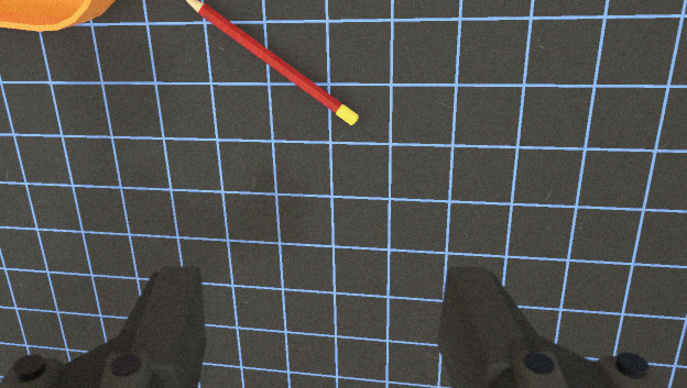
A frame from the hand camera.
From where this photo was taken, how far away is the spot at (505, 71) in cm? 35 centimetres.
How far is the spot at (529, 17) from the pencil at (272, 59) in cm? 15 centimetres.
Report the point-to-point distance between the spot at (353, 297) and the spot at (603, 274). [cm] 16 centimetres.
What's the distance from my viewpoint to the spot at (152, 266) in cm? 44 centimetres.
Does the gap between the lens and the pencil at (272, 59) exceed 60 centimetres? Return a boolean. False
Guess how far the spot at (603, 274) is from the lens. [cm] 39 centimetres.
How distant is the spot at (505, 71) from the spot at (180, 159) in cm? 22 centimetres.
